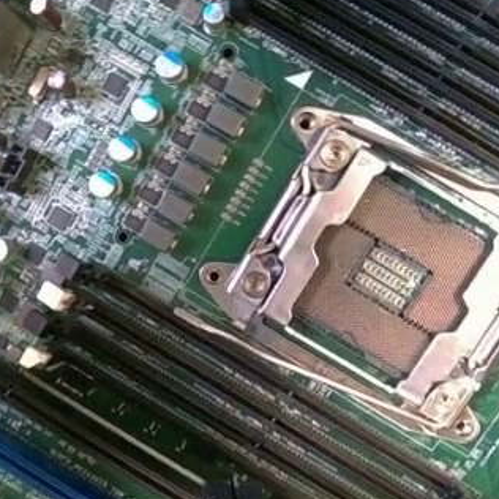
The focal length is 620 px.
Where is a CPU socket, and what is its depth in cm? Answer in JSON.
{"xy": [395, 269], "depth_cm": 19.4}
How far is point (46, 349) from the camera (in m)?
0.200
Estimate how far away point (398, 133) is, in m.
0.190
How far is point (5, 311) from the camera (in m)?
0.212
